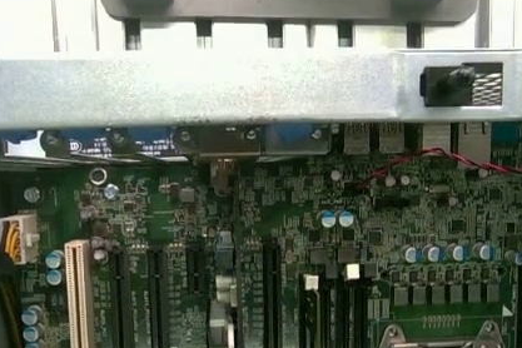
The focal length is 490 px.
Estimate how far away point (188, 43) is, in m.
0.275
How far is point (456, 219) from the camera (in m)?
0.270
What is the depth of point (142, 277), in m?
0.267
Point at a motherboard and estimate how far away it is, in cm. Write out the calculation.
Location: (352, 272)
Edges: (21, 297), (517, 292)
Size in pixels = √((517 − 21)² + (297 − 292)²) = 496 px
True size ≈ 27.4 cm
Distance = focal length × true size / size in pixels = 490 × 27.4 / 496 = 27.1 cm
